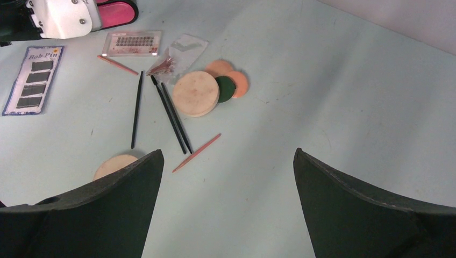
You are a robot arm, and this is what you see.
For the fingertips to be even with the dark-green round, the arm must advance 25.2 cm.
